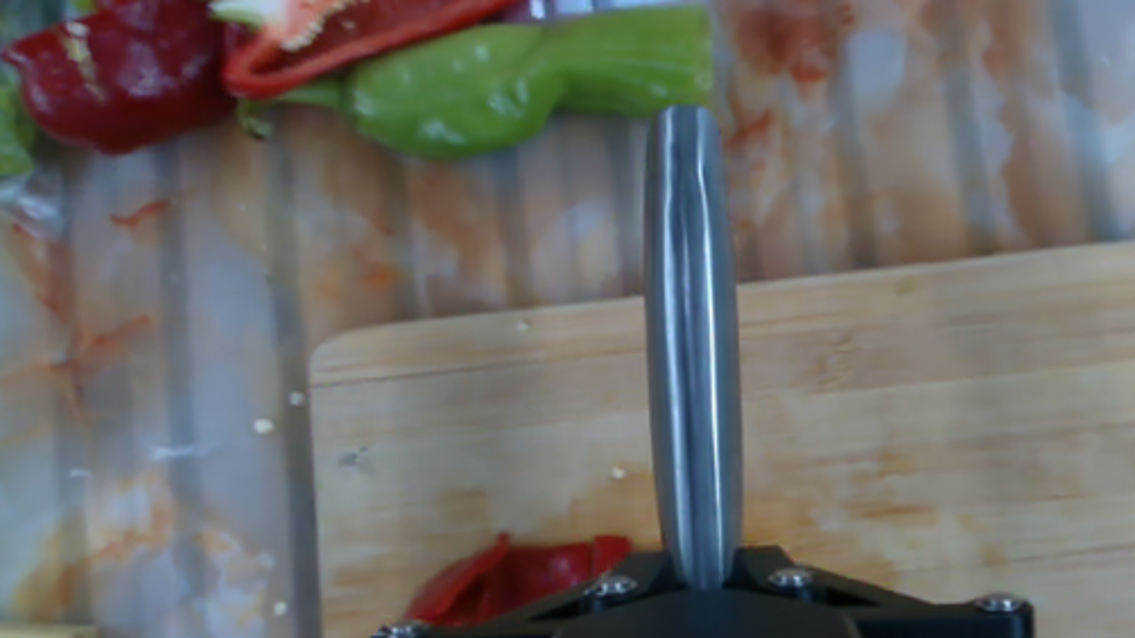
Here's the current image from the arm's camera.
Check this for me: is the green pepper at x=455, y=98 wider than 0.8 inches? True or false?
True

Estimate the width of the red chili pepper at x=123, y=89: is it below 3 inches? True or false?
True

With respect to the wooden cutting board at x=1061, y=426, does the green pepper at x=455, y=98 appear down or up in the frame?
Up

